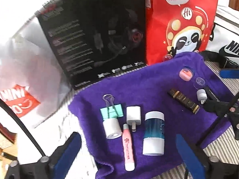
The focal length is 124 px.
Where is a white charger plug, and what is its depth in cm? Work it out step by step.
Location: (133, 115)
Edges: (133, 106), (134, 130)
Size in the image = sqrt((134 - 133)**2 + (130 - 106)**2) = 24 px
Physical size ~ 4.4 cm
Distance from the camera = focal length * physical size / size in the image = 124 * 4.4 / 24 = 22.7 cm
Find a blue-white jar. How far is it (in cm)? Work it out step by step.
Location: (154, 133)
Edges: (144, 133), (164, 133)
Size in the image = 164 - 144 = 20 px
Physical size ~ 3.3 cm
Distance from the camera = focal length * physical size / size in the image = 124 * 3.3 / 20 = 20.5 cm
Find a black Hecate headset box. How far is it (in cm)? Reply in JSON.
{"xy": [98, 33], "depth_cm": 21.6}
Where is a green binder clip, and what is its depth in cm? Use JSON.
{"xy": [111, 112], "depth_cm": 24.4}
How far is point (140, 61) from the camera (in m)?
0.317
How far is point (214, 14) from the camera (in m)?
0.234
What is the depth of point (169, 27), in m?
0.240
